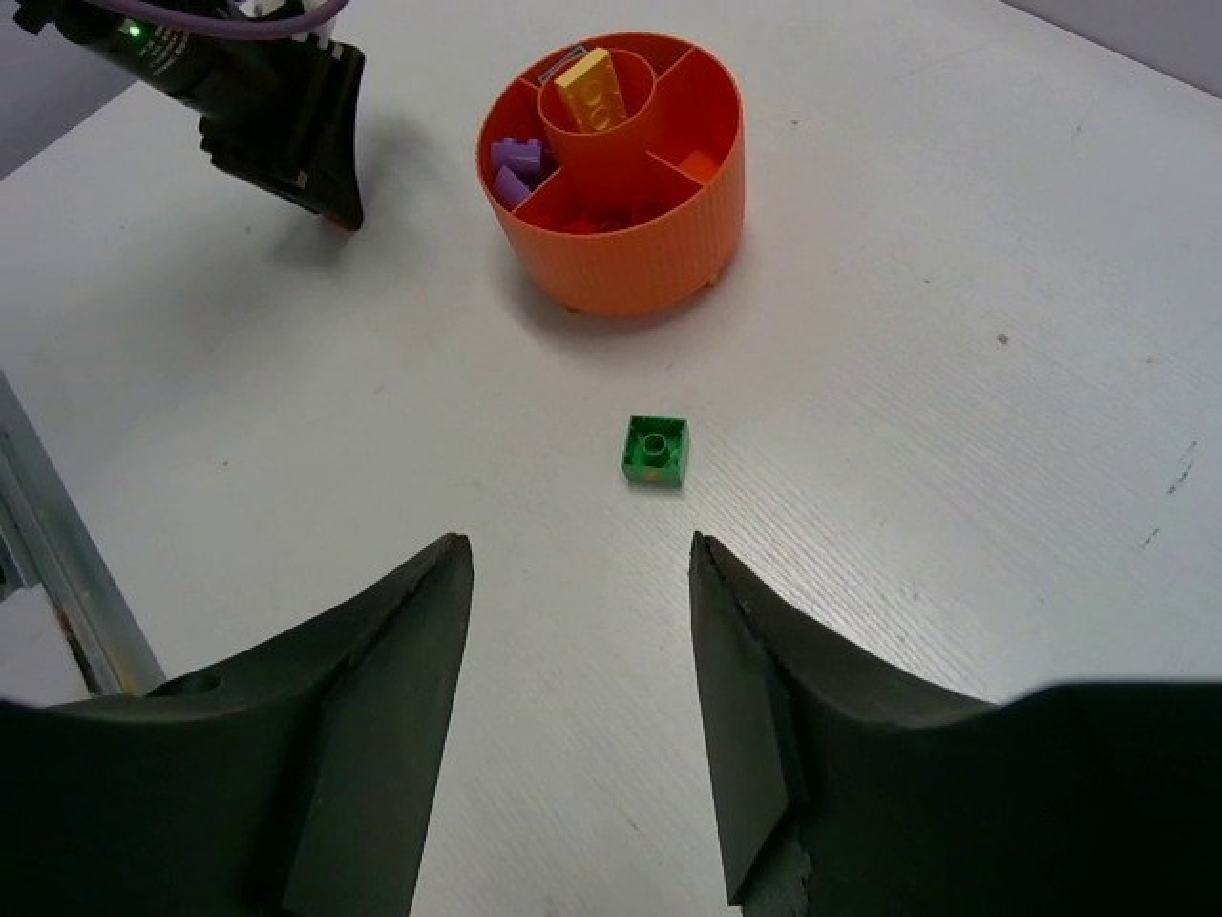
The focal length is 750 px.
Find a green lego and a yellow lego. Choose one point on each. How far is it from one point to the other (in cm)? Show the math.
Green lego: pixel (655, 449), depth ≈ 42.1 cm
Yellow lego: pixel (587, 86), depth ≈ 39.3 cm
Offset in the image plane ≈ 19.5 cm
Depth offset = 42.1 − 39.3 = 2.8 cm
Distance = √(offset in the image plane² + depth offset²) = √(19.5² + 2.8²) = 19.7 cm
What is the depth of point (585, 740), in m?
0.376
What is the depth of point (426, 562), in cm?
12.7
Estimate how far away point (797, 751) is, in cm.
6.7
